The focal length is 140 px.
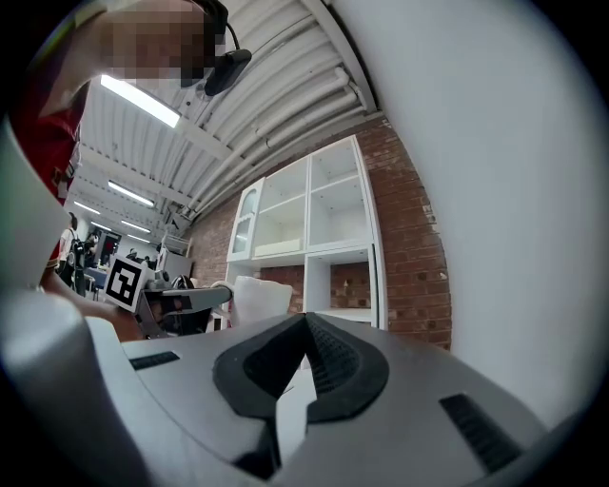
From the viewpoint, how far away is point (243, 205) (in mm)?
1124

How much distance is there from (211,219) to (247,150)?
163.5 centimetres

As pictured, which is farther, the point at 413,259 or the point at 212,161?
the point at 212,161

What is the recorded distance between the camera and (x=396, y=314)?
1.958ft

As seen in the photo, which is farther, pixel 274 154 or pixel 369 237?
pixel 274 154

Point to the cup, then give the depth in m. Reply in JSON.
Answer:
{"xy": [259, 298], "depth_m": 0.201}

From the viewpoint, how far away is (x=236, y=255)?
939 millimetres

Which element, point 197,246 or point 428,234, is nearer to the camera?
point 428,234

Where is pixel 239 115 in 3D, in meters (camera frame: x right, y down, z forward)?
(-0.819, -1.565, 1.351)

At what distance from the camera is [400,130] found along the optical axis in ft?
2.530

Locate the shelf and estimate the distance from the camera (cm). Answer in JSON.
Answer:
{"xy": [319, 224], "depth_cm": 75.2}

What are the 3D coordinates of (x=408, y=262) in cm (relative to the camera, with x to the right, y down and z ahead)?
(52.9, 11.1, 63.9)

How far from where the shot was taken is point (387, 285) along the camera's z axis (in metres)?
0.665

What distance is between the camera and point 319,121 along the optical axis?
1155mm

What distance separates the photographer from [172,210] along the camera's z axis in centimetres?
307.3

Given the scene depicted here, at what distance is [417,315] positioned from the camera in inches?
21.26

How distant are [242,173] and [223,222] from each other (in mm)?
851

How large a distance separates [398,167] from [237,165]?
1844 mm

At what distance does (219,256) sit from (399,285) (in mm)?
2099
